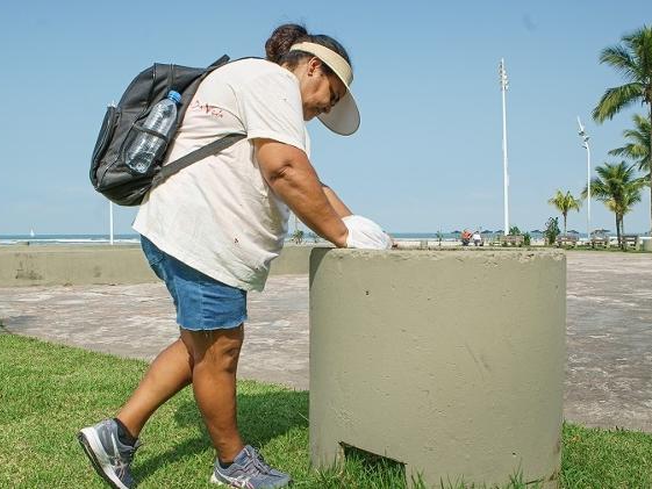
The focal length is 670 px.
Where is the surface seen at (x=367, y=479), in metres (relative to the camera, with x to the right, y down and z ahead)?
(0.13, 0.76, 2.18)

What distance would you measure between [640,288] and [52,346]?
9468mm

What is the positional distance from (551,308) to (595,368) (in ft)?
10.2

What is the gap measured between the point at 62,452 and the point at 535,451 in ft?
6.17

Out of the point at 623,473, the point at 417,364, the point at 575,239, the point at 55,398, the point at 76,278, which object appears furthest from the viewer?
the point at 575,239

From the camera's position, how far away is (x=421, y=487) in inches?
80.2

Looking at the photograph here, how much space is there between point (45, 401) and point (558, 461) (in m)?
2.70

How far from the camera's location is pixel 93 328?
706 cm

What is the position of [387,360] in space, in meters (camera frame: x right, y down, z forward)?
(0.19, 0.35, 2.03)

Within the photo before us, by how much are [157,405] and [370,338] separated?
0.85 metres

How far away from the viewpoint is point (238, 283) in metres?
2.12

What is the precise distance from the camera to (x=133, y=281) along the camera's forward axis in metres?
13.2

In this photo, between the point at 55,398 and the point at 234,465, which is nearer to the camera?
the point at 234,465

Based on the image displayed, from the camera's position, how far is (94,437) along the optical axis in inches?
86.4

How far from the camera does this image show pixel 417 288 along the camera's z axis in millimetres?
1981

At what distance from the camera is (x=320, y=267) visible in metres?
2.21

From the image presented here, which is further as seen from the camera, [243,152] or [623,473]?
[623,473]

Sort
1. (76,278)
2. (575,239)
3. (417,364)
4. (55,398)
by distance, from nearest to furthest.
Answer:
(417,364)
(55,398)
(76,278)
(575,239)

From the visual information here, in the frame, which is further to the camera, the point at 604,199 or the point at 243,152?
the point at 604,199

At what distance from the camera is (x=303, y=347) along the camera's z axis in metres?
5.83

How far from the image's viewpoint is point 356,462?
2.26m

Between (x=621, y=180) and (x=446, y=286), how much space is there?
54245 millimetres

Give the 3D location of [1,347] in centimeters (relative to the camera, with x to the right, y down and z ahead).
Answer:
(-265, 85, 547)
